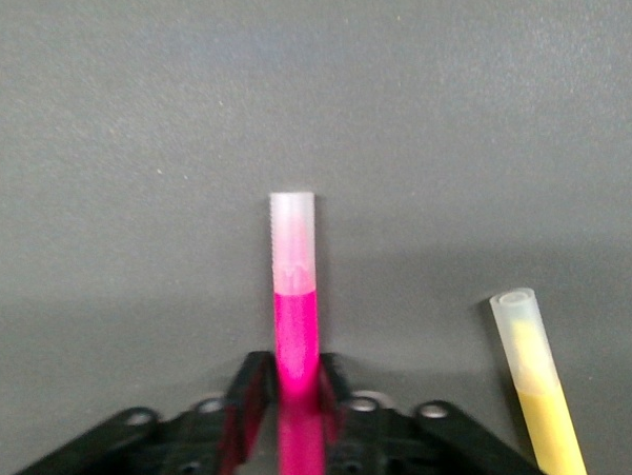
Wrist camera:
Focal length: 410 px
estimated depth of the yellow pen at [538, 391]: 139 mm
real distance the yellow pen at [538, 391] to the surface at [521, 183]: 73 mm
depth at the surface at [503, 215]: 145 mm
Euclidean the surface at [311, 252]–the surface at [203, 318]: 49 mm
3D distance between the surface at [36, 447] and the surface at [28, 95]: 136 mm
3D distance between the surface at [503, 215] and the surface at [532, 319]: 37 mm
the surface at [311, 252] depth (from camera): 144 mm
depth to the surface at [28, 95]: 147 mm
